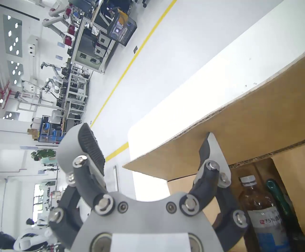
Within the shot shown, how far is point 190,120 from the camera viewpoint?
419mm

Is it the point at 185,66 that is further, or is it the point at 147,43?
the point at 147,43

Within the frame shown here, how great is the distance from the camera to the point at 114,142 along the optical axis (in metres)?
2.269

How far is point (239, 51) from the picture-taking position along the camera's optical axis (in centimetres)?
31.4

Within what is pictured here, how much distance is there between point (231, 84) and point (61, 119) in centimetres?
621.1

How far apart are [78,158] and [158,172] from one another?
15.6cm

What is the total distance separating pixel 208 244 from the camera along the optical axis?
0.051 m

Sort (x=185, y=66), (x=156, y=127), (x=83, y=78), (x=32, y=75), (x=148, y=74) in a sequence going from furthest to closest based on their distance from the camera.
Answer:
1. (x=32, y=75)
2. (x=83, y=78)
3. (x=148, y=74)
4. (x=185, y=66)
5. (x=156, y=127)

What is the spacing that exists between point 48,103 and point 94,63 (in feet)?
12.556

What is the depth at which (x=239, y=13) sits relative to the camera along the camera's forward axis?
84.2 centimetres

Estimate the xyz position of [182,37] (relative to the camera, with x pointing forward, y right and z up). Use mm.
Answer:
(1284, 399, 1044)

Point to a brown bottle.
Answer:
[261, 215]

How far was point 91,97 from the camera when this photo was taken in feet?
13.305

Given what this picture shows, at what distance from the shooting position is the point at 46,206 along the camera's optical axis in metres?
4.704

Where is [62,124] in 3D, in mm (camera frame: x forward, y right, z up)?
(4790, -3720, 110)

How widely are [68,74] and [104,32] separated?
293.8cm

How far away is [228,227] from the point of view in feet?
0.203

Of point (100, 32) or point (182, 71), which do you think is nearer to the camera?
point (182, 71)
